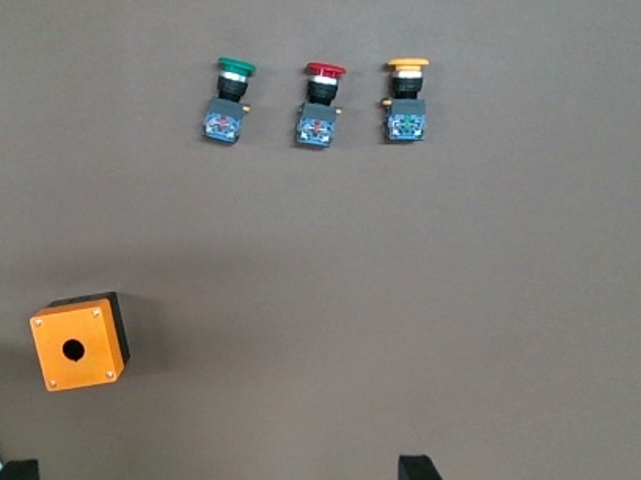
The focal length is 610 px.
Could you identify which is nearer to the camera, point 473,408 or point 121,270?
point 121,270

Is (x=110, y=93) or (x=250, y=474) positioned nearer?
(x=110, y=93)

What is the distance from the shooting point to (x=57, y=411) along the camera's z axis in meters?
0.648

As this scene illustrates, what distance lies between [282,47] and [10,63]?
274mm

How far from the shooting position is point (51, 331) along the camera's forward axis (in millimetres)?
569

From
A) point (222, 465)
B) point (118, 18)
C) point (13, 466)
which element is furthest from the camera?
point (222, 465)

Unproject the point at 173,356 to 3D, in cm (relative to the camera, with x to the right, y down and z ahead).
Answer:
(-16.1, 12.8, 64.9)

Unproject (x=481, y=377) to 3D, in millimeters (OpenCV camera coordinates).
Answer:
(174, 151, 682)

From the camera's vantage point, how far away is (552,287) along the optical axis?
0.671 m

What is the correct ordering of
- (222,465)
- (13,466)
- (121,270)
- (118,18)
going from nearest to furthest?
(13,466) < (118,18) < (121,270) < (222,465)

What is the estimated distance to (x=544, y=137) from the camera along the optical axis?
25.33 inches

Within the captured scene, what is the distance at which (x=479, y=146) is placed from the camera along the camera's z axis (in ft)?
2.098

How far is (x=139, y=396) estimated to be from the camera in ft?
2.144

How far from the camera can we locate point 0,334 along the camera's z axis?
0.628m

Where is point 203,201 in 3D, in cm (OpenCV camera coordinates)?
(-12.2, -4.0, 62.4)

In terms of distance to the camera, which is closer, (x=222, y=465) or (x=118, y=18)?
(x=118, y=18)

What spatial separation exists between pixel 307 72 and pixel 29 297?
37.7 cm

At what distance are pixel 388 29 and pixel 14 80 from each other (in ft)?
1.244

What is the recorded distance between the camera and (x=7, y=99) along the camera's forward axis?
589 millimetres

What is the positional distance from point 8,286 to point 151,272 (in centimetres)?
15.6

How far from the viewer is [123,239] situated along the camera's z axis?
623 mm

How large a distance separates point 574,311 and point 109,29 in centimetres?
56.7

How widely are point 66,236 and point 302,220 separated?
248mm
